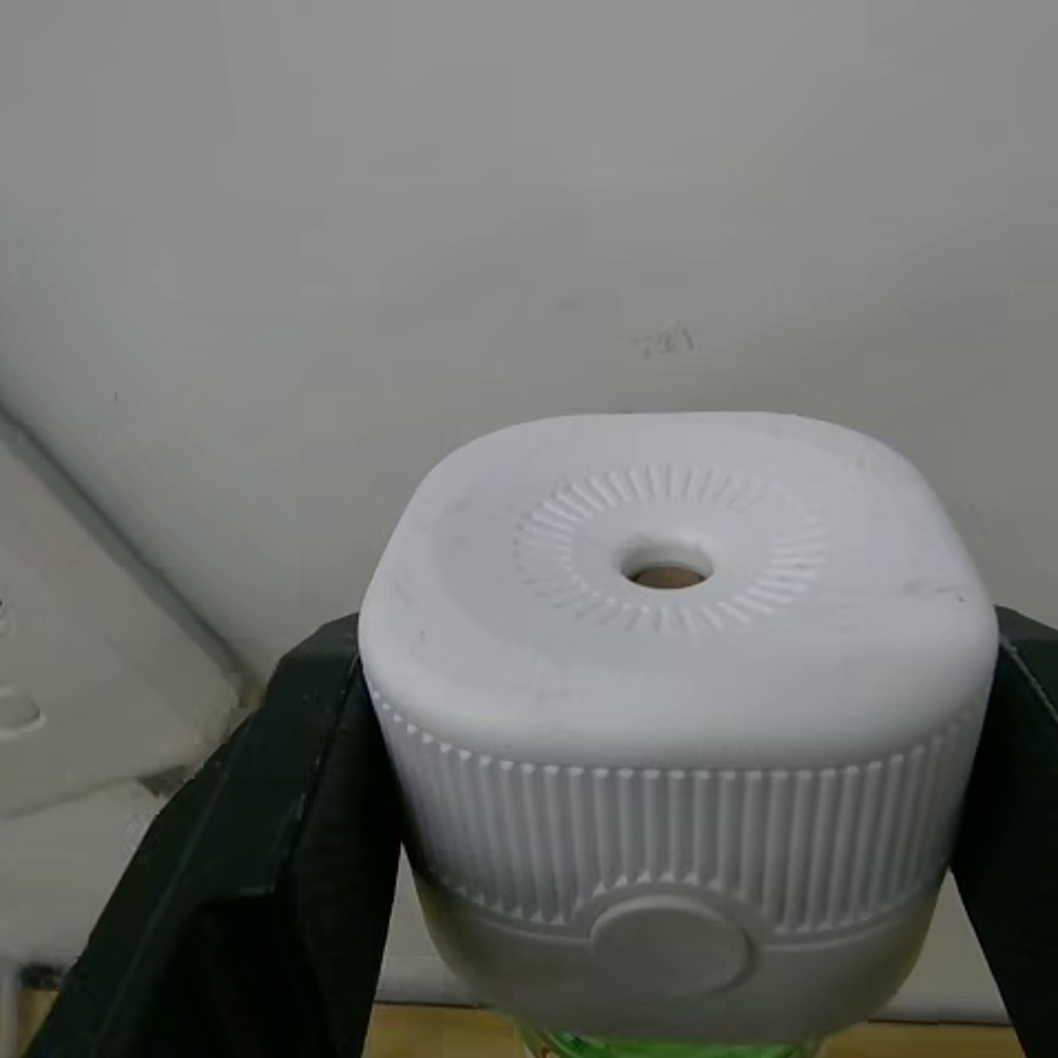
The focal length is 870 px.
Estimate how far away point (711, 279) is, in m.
0.16
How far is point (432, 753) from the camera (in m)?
0.07
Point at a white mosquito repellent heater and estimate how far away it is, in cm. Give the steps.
Position in the image: (680, 651)
Edges: (384, 728), (979, 728)
Apparent size = 979 − 384 = 595 px
Real size ≈ 4.9 cm
Distance from the camera = focal length × real size / apparent size = 870 × 4.9 / 595 = 7.2 cm
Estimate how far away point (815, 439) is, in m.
0.10
